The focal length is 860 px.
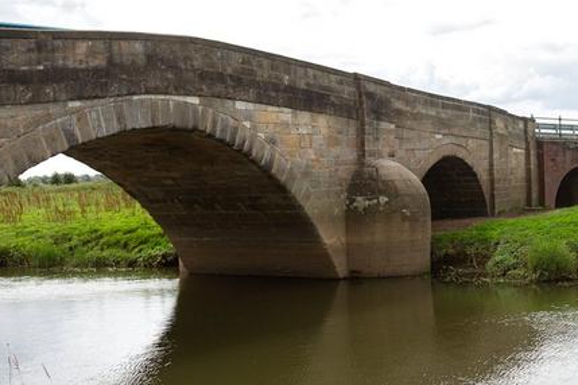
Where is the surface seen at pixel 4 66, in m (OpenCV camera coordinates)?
(-3.64, -1.63, 11.70)

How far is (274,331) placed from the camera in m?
13.5

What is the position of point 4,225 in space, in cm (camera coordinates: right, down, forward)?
(-952, 113, 3054)

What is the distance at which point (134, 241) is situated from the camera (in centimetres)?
2612

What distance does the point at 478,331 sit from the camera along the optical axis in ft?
41.0

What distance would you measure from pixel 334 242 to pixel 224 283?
296 cm

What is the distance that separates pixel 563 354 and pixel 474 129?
15.2 meters

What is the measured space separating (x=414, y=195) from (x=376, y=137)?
1.74 metres

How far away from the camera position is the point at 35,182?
58.1 meters

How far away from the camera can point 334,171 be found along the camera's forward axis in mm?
18763

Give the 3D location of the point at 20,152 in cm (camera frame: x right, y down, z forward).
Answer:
(-346, -52, 1176)

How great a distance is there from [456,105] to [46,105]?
14.4 m

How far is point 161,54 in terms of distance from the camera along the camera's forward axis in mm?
14242

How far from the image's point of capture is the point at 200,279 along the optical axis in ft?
70.3

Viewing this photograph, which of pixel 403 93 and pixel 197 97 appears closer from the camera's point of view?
pixel 197 97

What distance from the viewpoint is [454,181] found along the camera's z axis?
25568 mm

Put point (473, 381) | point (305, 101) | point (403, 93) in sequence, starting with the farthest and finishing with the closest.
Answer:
1. point (403, 93)
2. point (305, 101)
3. point (473, 381)

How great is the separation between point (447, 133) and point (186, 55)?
1065cm

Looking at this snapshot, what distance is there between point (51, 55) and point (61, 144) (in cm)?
124

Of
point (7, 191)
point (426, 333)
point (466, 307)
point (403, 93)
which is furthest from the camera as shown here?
point (7, 191)

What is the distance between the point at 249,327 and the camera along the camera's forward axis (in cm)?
1405

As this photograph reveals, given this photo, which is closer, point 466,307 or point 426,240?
point 466,307

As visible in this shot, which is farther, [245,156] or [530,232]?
[530,232]
